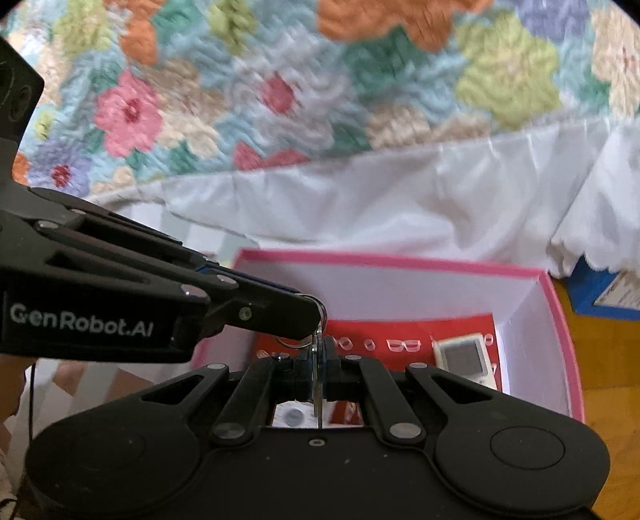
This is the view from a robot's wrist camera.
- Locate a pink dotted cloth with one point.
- not in view
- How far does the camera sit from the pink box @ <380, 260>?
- 24.5cm
